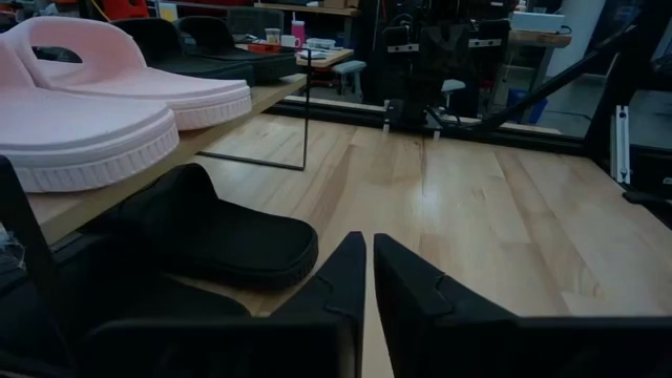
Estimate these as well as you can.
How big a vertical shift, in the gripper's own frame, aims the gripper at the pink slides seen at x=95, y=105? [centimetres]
Up by 3.6 centimeters.
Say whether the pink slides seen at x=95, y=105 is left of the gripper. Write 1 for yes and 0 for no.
1
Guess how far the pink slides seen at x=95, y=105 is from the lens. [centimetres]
19.6 centimeters.
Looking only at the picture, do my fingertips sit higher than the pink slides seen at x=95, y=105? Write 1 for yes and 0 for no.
0.
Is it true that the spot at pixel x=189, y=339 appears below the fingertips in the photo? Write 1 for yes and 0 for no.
1.
